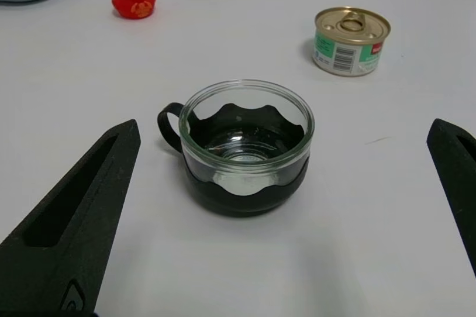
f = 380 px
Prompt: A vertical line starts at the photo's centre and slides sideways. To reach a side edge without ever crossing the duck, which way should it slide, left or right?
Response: Right

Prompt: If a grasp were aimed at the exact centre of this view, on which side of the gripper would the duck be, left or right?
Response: Left

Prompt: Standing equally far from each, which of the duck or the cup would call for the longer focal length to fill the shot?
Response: The duck

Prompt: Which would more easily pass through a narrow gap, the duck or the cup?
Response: The duck

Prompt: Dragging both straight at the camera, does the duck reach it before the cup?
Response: No

